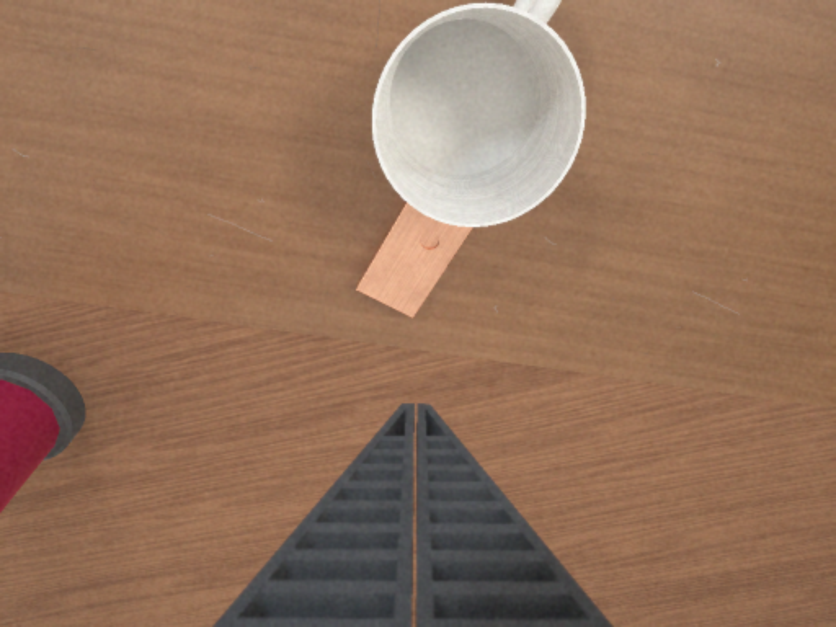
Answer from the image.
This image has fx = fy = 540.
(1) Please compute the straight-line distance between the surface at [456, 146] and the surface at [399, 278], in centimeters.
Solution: 9.2
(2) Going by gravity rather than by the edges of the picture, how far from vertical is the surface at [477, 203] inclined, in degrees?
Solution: 3
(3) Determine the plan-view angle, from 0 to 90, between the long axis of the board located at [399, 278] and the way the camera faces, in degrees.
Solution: 33
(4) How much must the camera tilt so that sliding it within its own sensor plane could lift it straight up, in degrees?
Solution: 61
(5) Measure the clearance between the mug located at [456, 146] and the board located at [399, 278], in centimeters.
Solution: 0.9
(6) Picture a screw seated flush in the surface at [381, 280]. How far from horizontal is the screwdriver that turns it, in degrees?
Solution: 90
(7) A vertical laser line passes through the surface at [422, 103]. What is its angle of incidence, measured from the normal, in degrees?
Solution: 0
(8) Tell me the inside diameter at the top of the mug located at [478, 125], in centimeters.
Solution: 9.4
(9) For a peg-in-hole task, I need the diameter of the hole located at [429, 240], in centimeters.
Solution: 1.3
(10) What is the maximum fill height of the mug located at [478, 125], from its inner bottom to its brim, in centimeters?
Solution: 7.7
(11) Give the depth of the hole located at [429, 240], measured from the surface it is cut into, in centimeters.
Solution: 0.3
